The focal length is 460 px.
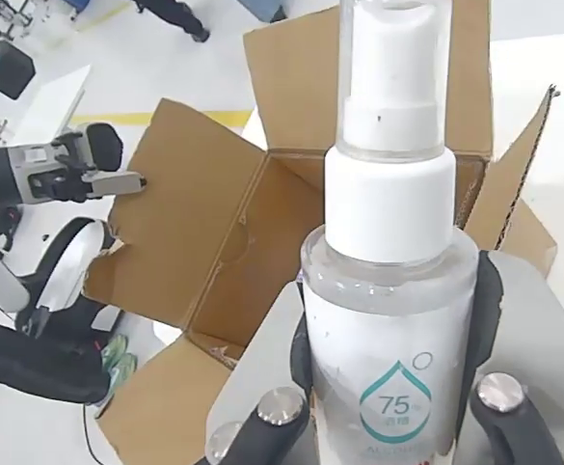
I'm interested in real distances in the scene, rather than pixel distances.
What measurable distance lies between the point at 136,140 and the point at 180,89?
0.459m

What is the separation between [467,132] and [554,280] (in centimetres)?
18.9

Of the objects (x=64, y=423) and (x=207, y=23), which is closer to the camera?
(x=64, y=423)

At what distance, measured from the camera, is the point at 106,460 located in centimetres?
203.4

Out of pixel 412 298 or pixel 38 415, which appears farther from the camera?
pixel 38 415

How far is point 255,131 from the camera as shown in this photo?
97.8 cm

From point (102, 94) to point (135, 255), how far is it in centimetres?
427.4

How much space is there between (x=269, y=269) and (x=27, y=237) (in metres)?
4.101

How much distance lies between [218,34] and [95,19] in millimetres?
3282

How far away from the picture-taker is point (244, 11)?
306.4 centimetres

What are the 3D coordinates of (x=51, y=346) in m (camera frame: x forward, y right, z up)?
(2.121, -0.947, -0.479)

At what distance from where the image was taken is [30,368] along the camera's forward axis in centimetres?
196.6

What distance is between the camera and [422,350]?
0.096 metres

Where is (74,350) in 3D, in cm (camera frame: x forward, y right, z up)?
(224.6, -91.0, -52.8)

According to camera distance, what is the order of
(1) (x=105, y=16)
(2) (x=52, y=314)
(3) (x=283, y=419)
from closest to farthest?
(3) (x=283, y=419), (2) (x=52, y=314), (1) (x=105, y=16)

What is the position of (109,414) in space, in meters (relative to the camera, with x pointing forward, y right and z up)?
(0.499, -0.175, -0.185)

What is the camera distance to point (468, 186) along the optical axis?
34.2 centimetres

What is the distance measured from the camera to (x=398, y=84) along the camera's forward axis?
87 millimetres

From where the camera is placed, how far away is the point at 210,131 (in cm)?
54.7

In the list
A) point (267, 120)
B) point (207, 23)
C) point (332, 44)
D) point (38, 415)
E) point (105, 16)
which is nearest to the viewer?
point (332, 44)

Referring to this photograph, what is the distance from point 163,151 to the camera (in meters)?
0.538

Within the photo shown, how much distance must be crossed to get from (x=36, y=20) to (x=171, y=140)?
7392 mm

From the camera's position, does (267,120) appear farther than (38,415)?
No
